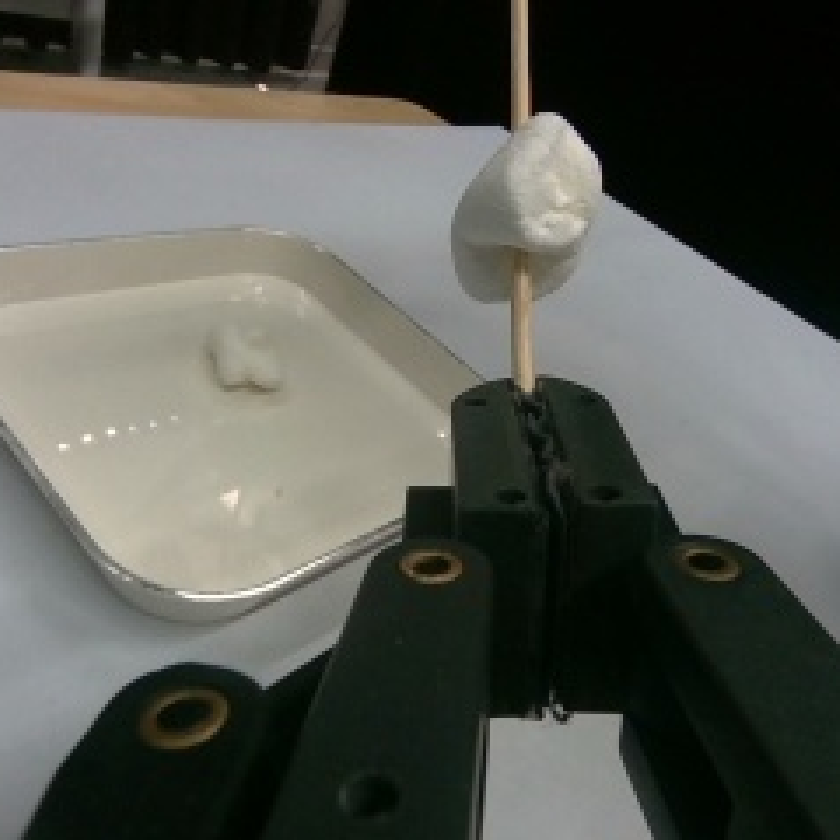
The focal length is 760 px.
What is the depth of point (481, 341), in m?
0.34
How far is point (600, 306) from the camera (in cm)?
41.7
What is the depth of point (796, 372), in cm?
44.4
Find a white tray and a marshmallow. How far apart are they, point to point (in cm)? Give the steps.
White tray: pixel (222, 488), depth ≈ 21.7 cm
Marshmallow: pixel (526, 211), depth ≈ 14.8 cm
Difference across the image ≈ 10.0 cm
Depth difference = 21.7 − 14.8 = 6.9 cm
Total distance = √(difference across the image² + depth difference²) = √(10.0² + 6.9²) = 12.1 cm
